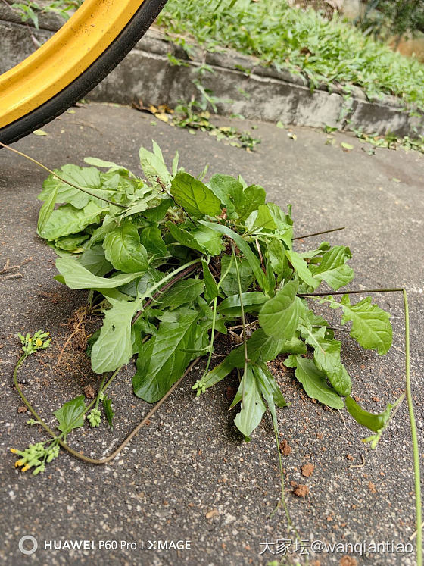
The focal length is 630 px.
### Camera-to-green serrated leaf at pixel (164,358) range?
(A) 108.4 cm (B) 59.3 cm
B

### Given 140 cm, is the pile of green leafy plant at pixel (204,284) nearer the camera than that?
(A) Yes (B) No
A

### Tell me the distance between the camera and the surface at (305,432).
(A) 114.9 cm (B) 60.5 cm (C) 31.9 cm
B

### Need depth of the surface at (136,366) from the camera.
(A) 33.6 cm (B) 109.2 cm (C) 197.0 cm (D) 60.5 cm
D

### Distance of the surface at (72,418) from the lens?
(A) 31.6 cm (B) 54.9 cm
B

### What depth does the camera see the surface at (228,392) at?
(A) 43.0 cm (B) 30.0 cm (C) 21.0 cm (D) 61.5 cm
D

### Please compute the straight-line distance between the green serrated leaf at pixel (164,358) and the pile of green leafy plant at pixel (204,284).
(A) 13.1 cm (B) 8.7 cm
B

